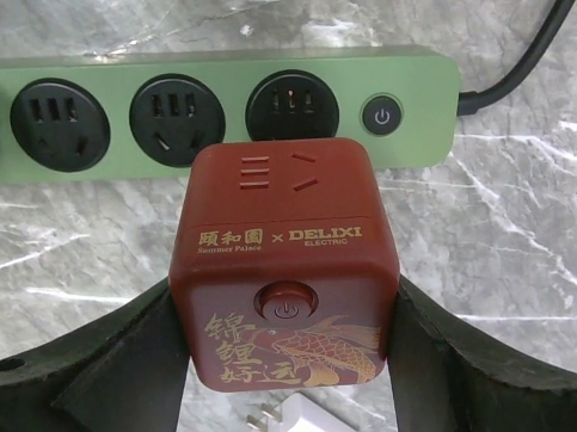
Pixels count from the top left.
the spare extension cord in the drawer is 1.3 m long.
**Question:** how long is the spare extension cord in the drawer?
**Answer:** 1.3 m

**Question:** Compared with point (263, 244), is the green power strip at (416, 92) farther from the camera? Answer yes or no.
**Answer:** Yes

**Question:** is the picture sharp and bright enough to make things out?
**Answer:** yeah, it's evenly lit and clear enough to make out the main objects, though a bit soft.

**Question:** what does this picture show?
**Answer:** a dark red cube-shaped plug adapter is held between two black gripper fingers, with a green power strip behind it on a grey marbled surface.

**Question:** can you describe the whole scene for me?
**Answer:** a black gripper is holding a dark red cube plug adapter with gold lettering and a fish design on it. behind it, a green power strip with black round sockets and a power button lies on a grey marbled surface, with a black cable running off to the upper right. a white object with metal prongs is partly hidden below the cube.

